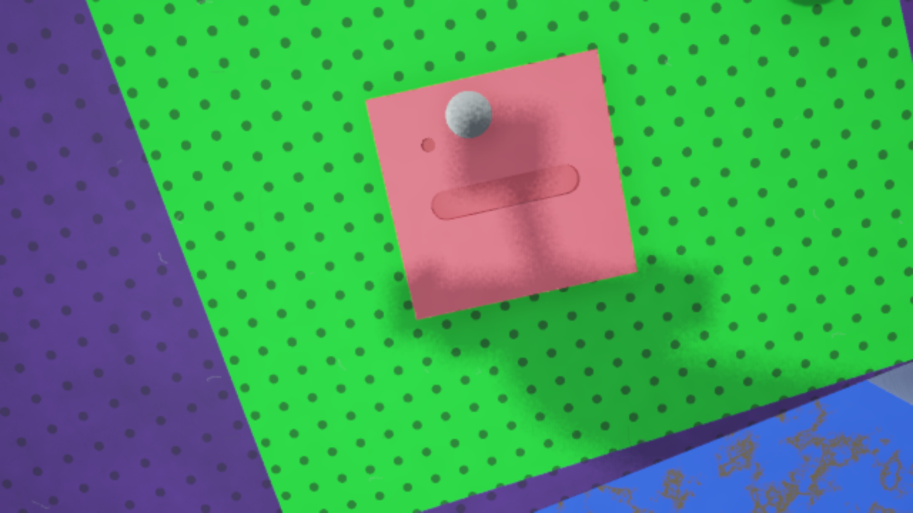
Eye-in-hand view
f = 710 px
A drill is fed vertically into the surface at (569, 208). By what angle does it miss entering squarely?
0 deg

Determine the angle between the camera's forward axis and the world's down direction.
9 deg

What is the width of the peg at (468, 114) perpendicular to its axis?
2.7cm

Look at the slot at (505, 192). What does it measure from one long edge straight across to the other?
1.8cm

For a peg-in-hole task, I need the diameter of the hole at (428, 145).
0.9cm

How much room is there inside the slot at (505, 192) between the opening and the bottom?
0.9cm

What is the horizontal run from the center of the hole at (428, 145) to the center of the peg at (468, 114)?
3.0cm

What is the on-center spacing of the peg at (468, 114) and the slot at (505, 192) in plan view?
5.1cm

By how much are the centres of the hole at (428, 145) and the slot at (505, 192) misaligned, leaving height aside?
5.4cm

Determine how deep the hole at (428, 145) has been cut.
1.1cm

